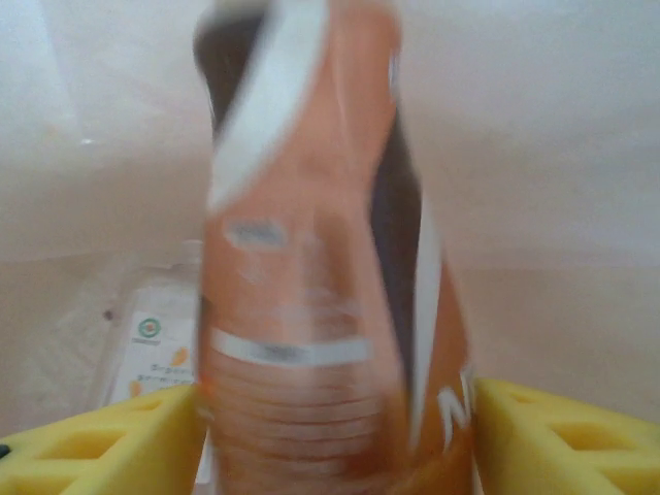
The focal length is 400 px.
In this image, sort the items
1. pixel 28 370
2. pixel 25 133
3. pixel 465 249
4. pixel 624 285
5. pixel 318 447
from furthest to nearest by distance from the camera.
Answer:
pixel 465 249 > pixel 624 285 > pixel 28 370 > pixel 25 133 > pixel 318 447

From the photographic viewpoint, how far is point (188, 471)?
8.5 centimetres

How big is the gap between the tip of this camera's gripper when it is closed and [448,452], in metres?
0.027

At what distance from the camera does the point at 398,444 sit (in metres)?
0.072

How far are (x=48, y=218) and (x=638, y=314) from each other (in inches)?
13.20

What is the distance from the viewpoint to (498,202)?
31.3 cm

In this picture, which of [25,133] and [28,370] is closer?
[25,133]

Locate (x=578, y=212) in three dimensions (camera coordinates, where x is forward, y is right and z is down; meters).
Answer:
(0.263, 0.162, -0.023)

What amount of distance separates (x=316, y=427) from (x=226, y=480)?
0.022 m

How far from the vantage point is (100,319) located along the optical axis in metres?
0.232

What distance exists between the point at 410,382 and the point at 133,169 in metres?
0.169

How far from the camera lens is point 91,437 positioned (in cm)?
7.1

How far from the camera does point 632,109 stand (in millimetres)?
216

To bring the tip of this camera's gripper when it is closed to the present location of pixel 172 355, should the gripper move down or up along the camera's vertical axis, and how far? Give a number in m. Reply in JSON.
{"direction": "down", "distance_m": 0.028}

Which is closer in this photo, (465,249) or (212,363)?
(212,363)

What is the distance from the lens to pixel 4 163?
15.9cm

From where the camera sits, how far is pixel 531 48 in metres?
0.210

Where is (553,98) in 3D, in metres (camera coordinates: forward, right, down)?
(0.234, 0.130, -0.088)

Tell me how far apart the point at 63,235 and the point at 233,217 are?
0.603 ft

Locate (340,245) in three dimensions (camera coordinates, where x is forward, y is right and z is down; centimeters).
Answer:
(7.2, 0.2, 0.0)

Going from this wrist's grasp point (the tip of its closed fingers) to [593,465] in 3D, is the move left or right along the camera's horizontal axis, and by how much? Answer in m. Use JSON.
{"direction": "right", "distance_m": 0.036}

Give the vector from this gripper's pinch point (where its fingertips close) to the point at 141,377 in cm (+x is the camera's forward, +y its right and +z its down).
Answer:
(13.5, -10.9, 3.9)

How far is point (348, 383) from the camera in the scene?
7.0 cm

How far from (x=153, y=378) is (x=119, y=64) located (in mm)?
171

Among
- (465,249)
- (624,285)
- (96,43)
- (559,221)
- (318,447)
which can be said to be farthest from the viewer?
(465,249)

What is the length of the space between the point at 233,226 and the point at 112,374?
0.197 meters

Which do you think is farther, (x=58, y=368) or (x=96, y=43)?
(x=58, y=368)
